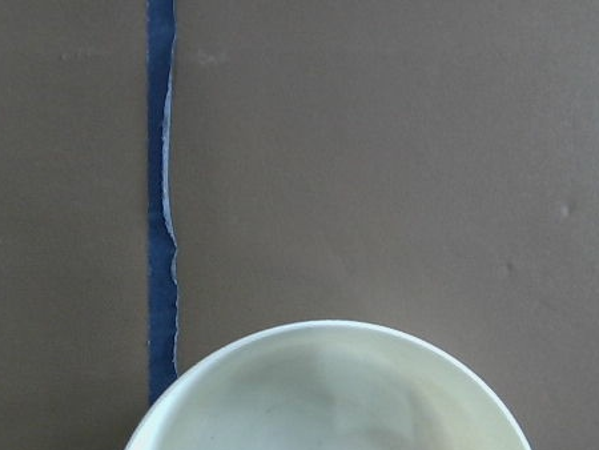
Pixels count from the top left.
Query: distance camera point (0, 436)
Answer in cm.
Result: Roughly 19.8 cm
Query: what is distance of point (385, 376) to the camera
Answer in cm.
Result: Roughly 19.5 cm
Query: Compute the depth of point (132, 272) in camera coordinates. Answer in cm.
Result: Roughly 20.2 cm
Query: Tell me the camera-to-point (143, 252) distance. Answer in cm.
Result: Roughly 20.3 cm
